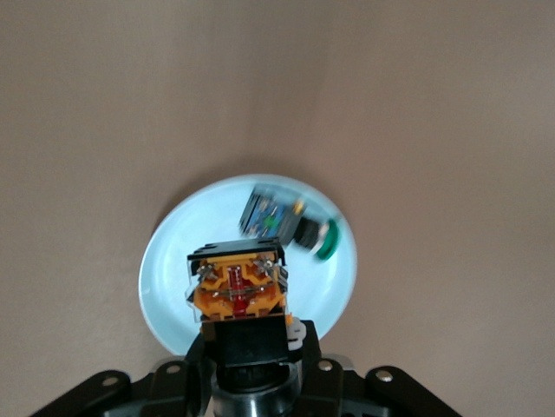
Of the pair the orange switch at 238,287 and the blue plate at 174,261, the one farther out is the blue plate.
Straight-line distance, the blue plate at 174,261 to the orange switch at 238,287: 0.179 m.
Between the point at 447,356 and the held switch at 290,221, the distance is 0.288 m.
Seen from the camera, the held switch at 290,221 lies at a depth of 0.262 m.
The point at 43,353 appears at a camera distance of 0.282 m.
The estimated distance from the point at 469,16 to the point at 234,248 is 0.289 m.
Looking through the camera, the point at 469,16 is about 0.277 m away.
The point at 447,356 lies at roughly 0.399 m from the camera.
